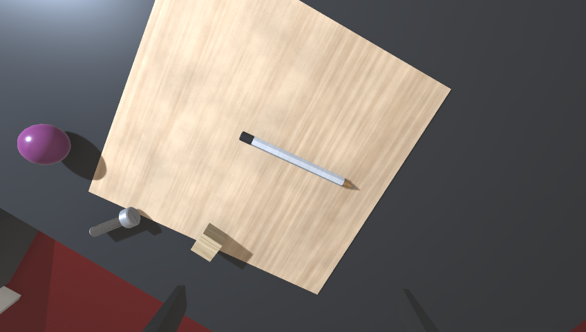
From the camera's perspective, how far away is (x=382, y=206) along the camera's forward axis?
0.35 m

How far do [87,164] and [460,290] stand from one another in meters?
0.48

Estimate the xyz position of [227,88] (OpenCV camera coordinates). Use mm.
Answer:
(-69, -82, 309)

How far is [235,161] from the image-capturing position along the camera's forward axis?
1.084 ft

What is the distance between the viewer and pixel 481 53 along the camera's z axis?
0.30 m

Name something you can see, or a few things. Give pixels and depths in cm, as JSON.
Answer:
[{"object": "cube", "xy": [209, 242], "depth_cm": 33.0}, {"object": "bolt", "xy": [124, 219], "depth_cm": 32.7}, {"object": "pencil", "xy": [294, 160], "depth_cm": 31.9}, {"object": "ball", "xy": [43, 144], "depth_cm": 28.9}]

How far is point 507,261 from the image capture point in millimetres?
365

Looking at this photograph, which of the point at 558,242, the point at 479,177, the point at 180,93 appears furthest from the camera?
the point at 558,242

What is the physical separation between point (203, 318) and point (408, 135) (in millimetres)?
351

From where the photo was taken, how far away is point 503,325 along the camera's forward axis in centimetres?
39.2

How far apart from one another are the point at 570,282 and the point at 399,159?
0.938ft

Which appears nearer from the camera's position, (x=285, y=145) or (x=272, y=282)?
(x=285, y=145)

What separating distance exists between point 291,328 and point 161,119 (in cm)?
31.6

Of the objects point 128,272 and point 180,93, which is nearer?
point 180,93

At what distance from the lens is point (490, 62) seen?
0.987ft

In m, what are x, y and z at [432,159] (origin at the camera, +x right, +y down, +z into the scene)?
(0.158, -0.007, 0.329)

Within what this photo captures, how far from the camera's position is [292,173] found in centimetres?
33.4

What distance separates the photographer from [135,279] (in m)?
0.38
